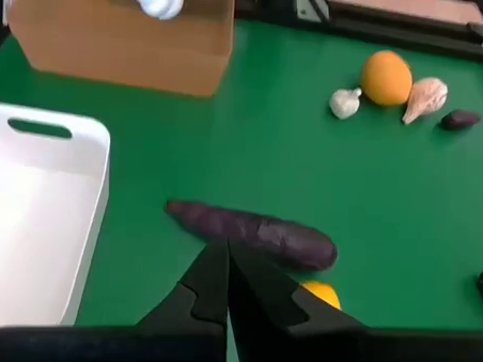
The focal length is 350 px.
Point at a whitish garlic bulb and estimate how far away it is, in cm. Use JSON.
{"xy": [425, 99], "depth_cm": 44.1}
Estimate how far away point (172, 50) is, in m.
0.376
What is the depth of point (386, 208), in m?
0.380
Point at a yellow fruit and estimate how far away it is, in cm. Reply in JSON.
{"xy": [385, 73], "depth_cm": 43.3}
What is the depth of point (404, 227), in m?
0.370
